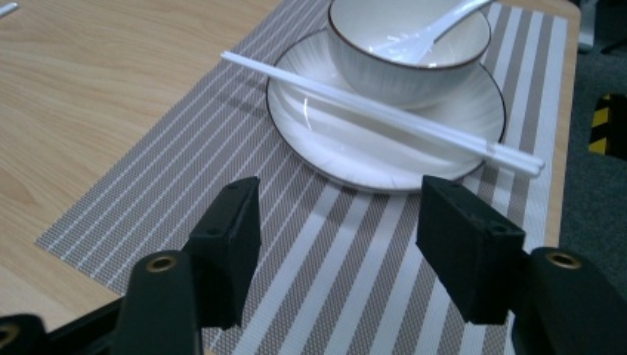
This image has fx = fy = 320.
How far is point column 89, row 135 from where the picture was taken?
259 millimeters
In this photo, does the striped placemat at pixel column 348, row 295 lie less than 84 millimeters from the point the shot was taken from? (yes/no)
No
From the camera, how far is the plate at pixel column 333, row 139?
252 millimeters
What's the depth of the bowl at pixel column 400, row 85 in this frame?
209 millimeters
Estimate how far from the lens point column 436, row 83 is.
208 millimeters
